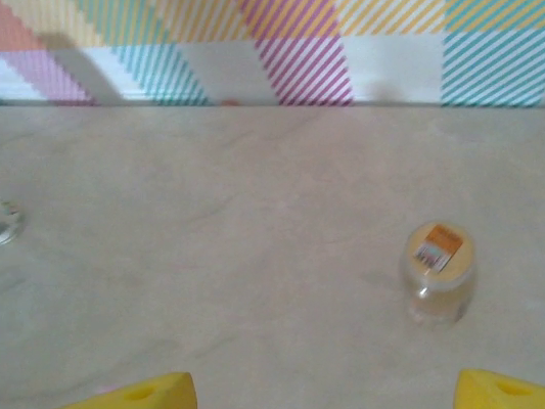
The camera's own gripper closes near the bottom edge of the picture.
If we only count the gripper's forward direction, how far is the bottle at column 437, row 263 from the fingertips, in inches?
5.3
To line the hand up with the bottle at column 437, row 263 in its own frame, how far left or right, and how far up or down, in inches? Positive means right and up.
[2.7, -1.6]
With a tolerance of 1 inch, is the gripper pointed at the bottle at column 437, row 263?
Nope
